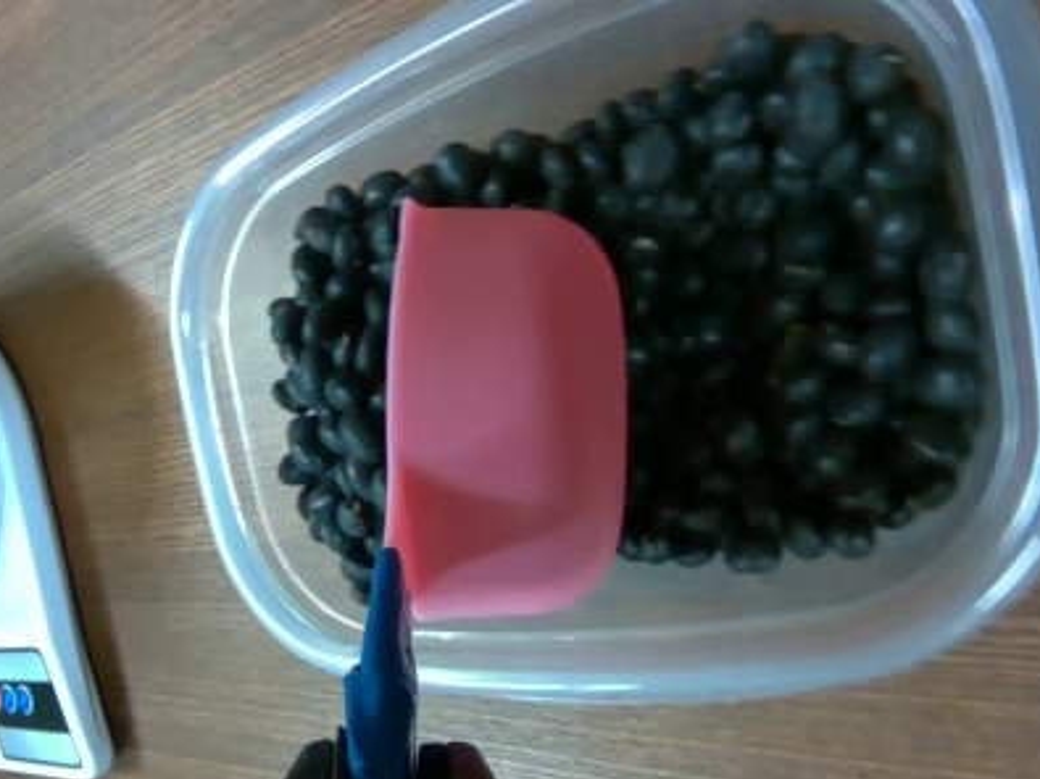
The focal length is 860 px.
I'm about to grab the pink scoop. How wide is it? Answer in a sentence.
Width-wise, the pink scoop comes in at 3.8 centimeters.
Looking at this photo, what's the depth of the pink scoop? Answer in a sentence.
The pink scoop sits 13.3 centimeters from the camera.
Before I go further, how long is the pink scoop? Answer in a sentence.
Measured along its longest side, the pink scoop is about 6.6 centimeters.
